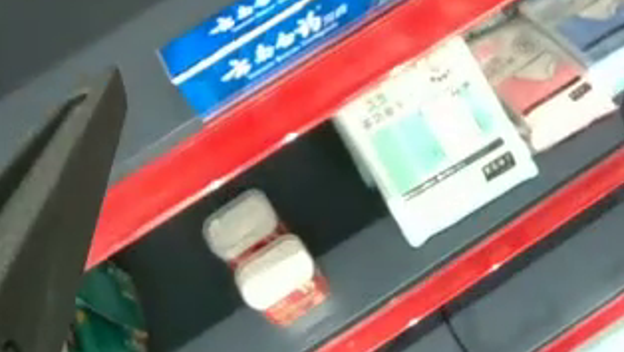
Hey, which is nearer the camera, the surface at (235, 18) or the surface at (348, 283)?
The surface at (235, 18).
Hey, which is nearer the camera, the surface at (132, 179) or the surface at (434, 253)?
The surface at (132, 179).
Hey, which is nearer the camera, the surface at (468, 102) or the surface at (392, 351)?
The surface at (468, 102).
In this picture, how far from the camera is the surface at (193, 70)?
39.2cm.
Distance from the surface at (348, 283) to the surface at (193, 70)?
43.4cm.
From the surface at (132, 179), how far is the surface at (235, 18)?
12.3cm.
